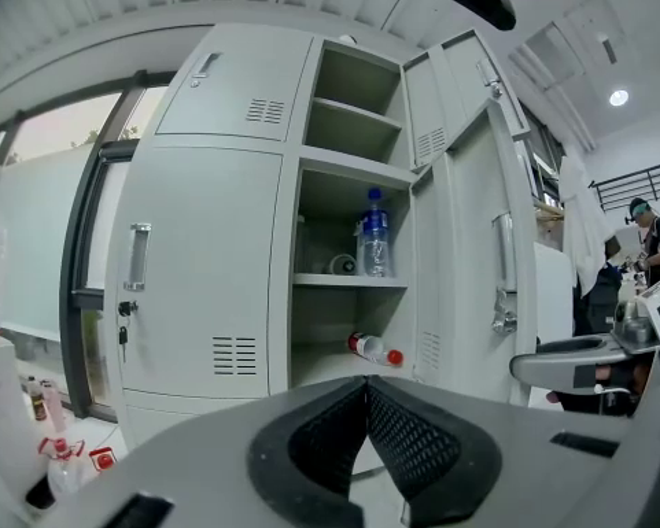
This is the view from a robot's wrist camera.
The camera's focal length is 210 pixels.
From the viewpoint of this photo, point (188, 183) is 31.8 centimeters away.
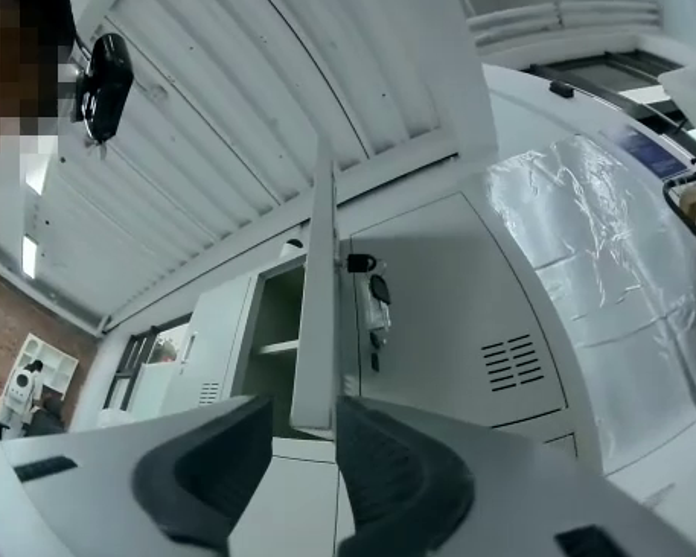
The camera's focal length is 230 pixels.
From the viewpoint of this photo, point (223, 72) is 92.9 centimeters away.
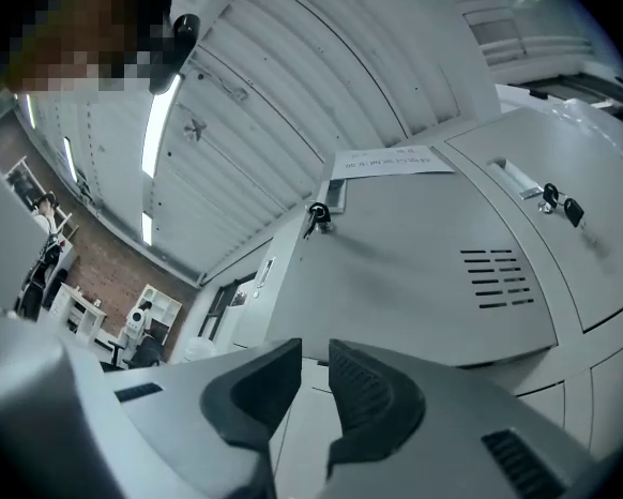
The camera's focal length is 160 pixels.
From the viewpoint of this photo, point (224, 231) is 250.5 centimeters away.
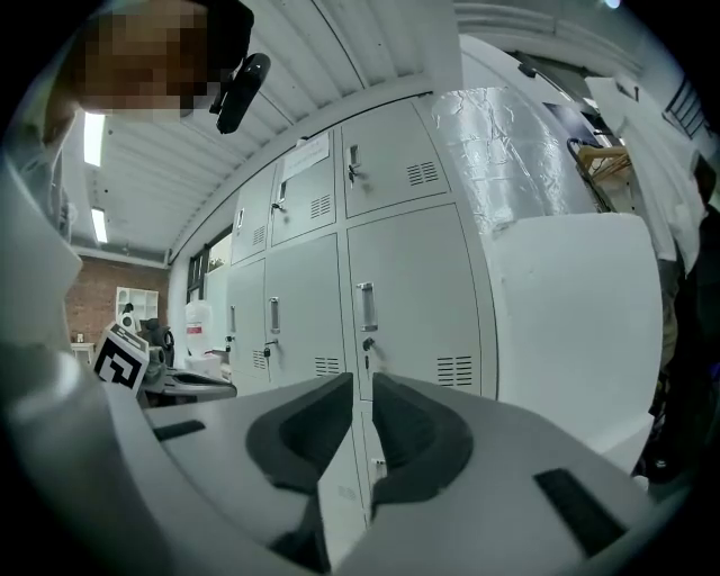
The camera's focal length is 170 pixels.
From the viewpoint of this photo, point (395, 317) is 34.9 centimeters away.
